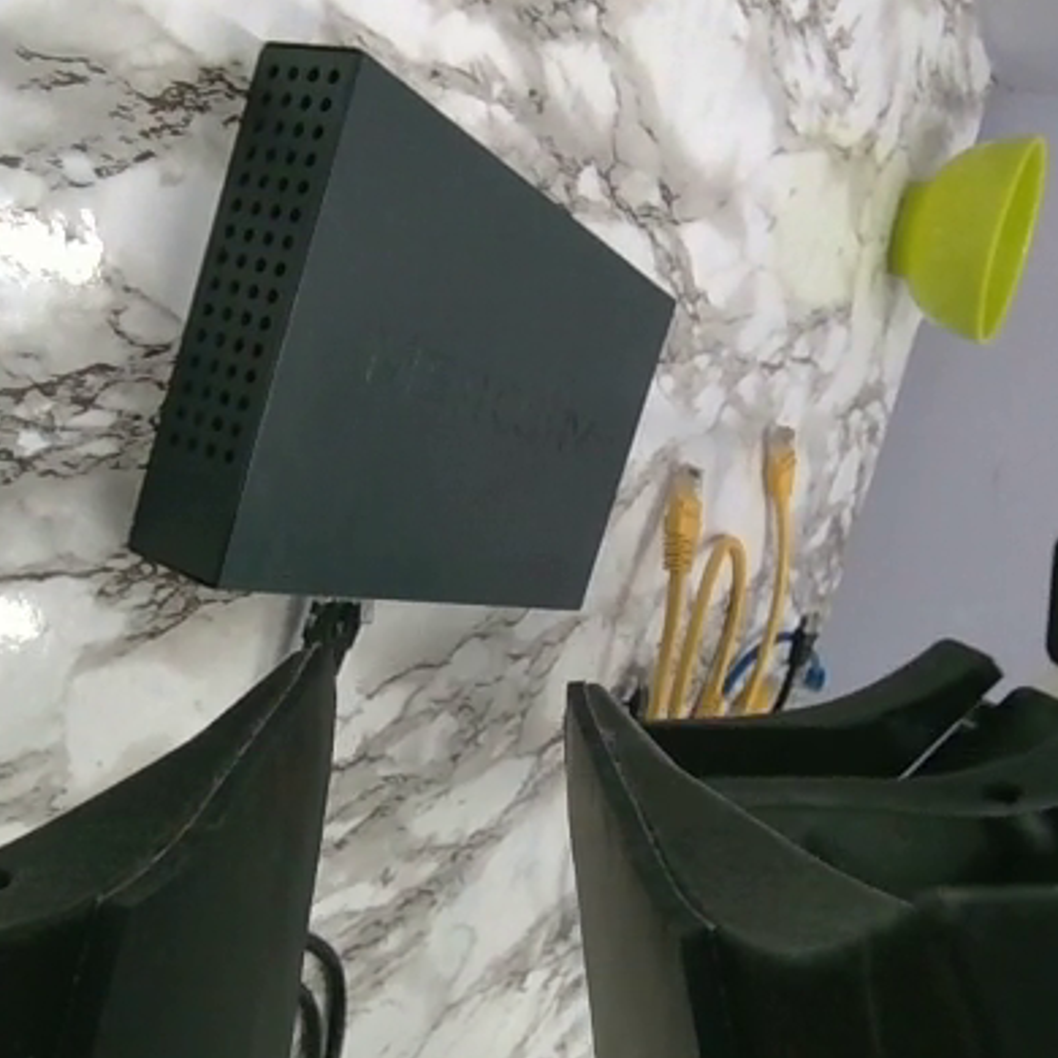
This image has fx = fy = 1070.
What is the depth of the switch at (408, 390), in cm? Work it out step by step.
Physical size ≈ 9.8 cm
Edge pixels: (351, 597), (477, 142)
Apparent size = √((477 − 351)² + (597 − 142)²) = 472 px
Depth = focal length × physical size ÷ apparent size = 1070 × 9.8 ÷ 472 = 22.2 cm
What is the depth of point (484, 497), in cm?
26.1
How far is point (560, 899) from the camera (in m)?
0.465
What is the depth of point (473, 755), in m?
0.354
